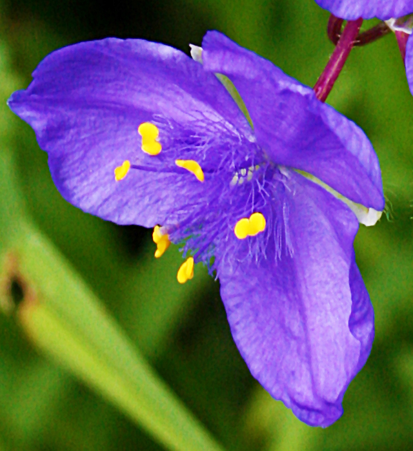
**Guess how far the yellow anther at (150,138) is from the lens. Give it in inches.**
Approx. 2.4 in

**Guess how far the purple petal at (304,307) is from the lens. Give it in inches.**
Approx. 2.4 in

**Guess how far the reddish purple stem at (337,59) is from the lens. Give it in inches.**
Approx. 2.3 in

